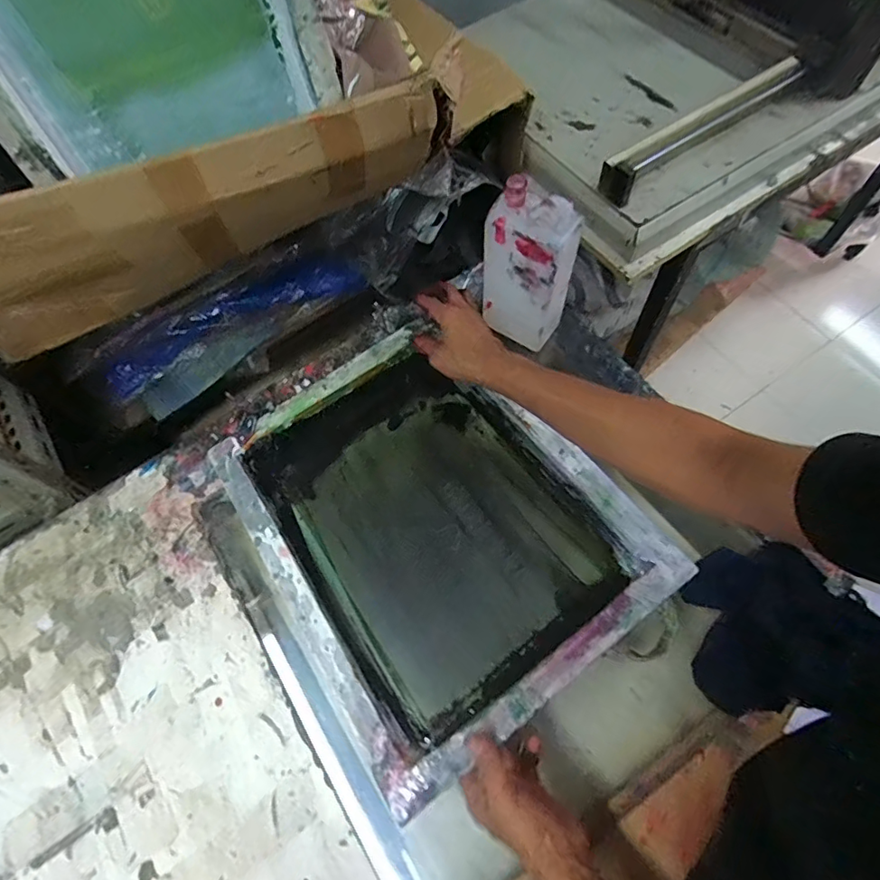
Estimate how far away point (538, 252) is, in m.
0.597
